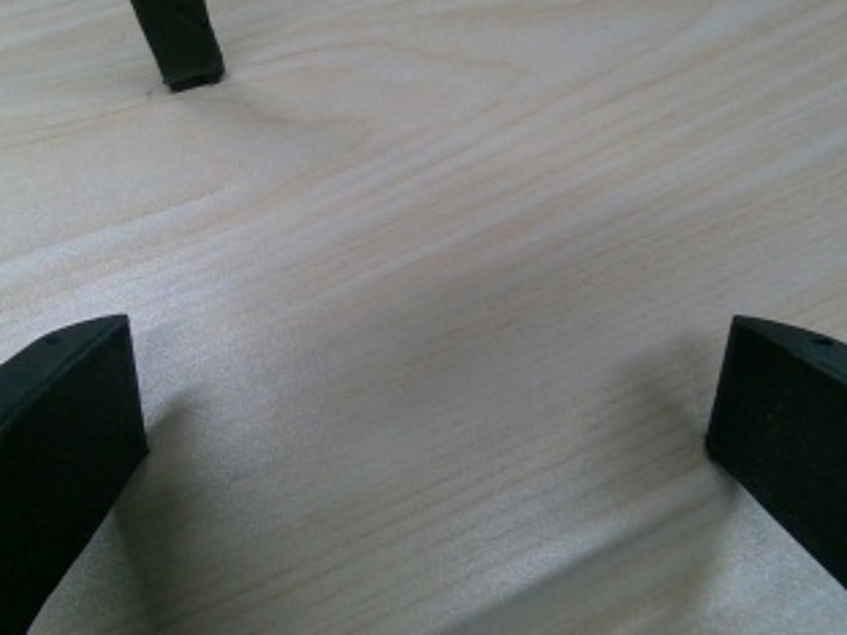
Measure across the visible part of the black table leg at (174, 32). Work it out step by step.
Physical size ~ 1.4 cm
Edges: (147, 41), (209, 22)
Size in pixels = sqrt((209 - 147)**2 + (41 - 22)**2) = 65 px
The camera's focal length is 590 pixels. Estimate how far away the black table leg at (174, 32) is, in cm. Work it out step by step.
Distance from the camera = focal length * physical size / size in pixels = 590 * 1.4 / 65 = 12.7 cm
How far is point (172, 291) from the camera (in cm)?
11.3
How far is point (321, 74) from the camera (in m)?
0.14
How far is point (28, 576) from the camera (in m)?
0.07
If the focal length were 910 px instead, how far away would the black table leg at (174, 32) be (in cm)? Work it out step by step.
Distance from the camera = focal length * physical size / size in pixels = 910 * 1.4 / 65 = 19.6 cm
